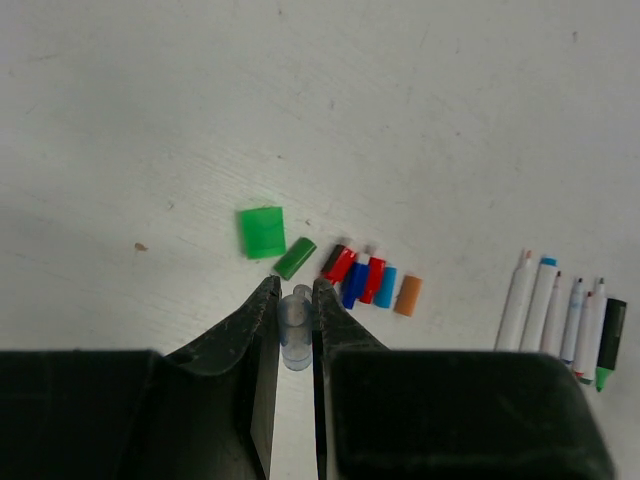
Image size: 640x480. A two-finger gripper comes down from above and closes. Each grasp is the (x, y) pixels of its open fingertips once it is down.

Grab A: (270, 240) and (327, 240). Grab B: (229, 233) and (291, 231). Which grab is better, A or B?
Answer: B

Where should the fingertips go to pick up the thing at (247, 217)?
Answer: [[224, 234], [295, 229]]

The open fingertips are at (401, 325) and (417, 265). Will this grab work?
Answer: Yes

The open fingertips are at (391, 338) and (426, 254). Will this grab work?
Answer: Yes

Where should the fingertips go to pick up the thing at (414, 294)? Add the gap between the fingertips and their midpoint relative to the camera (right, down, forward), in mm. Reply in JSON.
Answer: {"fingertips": [[394, 332], [419, 257]], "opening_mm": 61, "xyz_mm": [74, 40, 305]}

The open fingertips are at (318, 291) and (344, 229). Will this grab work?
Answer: Yes

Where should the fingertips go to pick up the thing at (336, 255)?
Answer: [[346, 316], [371, 240]]

